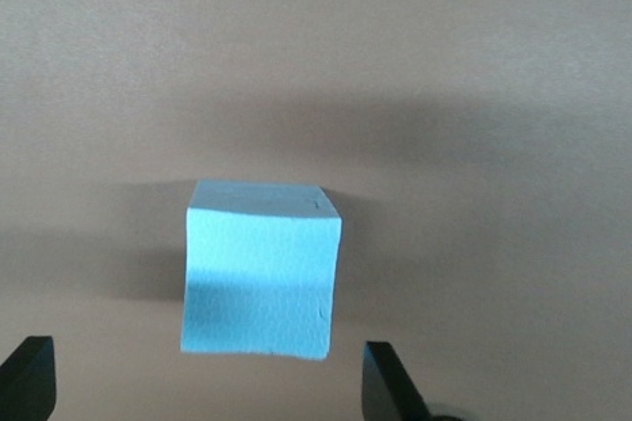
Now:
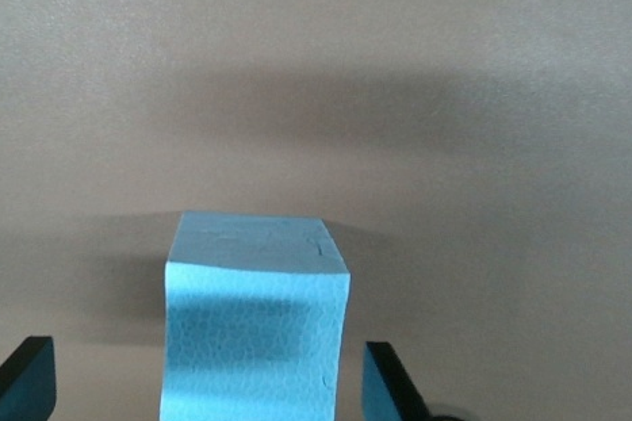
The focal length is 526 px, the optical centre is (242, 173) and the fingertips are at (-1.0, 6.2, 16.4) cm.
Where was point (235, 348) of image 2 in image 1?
[245, 282]
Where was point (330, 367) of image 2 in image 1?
[326, 300]
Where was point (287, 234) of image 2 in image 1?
[289, 195]
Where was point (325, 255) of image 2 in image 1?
[321, 207]
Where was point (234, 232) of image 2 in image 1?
[243, 193]
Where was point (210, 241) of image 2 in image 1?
[223, 198]
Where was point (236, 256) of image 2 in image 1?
[245, 206]
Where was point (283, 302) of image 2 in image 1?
[285, 242]
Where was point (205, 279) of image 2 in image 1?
[219, 222]
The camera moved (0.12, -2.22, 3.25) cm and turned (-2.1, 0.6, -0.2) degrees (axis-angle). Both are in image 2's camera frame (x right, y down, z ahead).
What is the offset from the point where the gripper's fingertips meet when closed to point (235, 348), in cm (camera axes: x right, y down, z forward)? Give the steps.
Match in image 1: (245, 282)
Lens distortion: small
With the camera's turn undone = (245, 282) rotated by (2.1, -0.6, 0.2) degrees = (239, 262)
Shift in y = 262 - 348 = -86 px
Pixels from centre = 262 - 173 = 89 px
Depth = (focal length × move down - pixels from centre × move ahead) / shift = (526 × (-2.22) - 89 × 3.25) / (-86) = (-1167.72 - 289.25) / (-86) = -1456.97 / (-86) = 16.9 cm
Right of the camera = (x - centre x) × depth / focal length = (235 - 242) × 16.9 / 526 = -0.2 cm
Down from the camera = (y - centre y) × depth / focal length = (348 - 173) × 16.9 / 526 = 5.6 cm
Offset = (right, down, depth) - fingertips = (-0.2, 5.6, 16.9) - (-1.0, 6.2, 16.4) = (0.8, -0.6, 0.5) cm
Would the fingertips close on that exact spot? maybe
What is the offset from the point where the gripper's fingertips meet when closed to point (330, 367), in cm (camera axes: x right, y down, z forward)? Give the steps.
Match in image 1: (326, 300)
Lens distortion: small
With the camera's turn undone = (326, 300) rotated by (2.1, -0.6, 0.2) degrees = (319, 280)
Shift in y = 280 - 367 = -87 px
Pixels from centre = 280 - 173 = 107 px
Depth = (focal length × move down - pixels from centre × move ahead) / shift = (526 × (-2.22) - 107 × 3.25) / (-87) = (-1167.72 - 347.75) / (-87) = -1515.47 / (-87) = 17.4 cm
Right of the camera = (x - centre x) × depth / focal length = (330 - 242) × 17.4 / 526 = 2.9 cm
Down from the camera = (y - centre y) × depth / focal length = (367 - 173) × 17.4 / 526 = 6.4 cm
Offset = (right, down, depth) - fingertips = (2.9, 6.4, 17.4) - (-1.0, 6.2, 16.4) = (3.9, 0.2, 1.0) cm
Would the fingertips close on that exact spot? maybe
